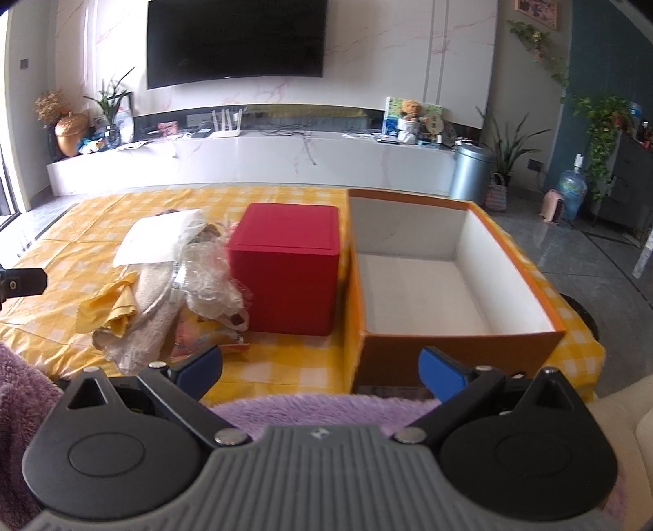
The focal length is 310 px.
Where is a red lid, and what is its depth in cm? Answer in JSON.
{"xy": [277, 227], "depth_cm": 34.2}
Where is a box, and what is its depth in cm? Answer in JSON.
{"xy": [284, 249], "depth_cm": 30.4}
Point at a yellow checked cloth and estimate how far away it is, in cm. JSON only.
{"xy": [76, 253], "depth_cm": 47.9}
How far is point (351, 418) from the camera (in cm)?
17.7
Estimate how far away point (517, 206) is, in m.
1.980
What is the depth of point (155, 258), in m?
0.325
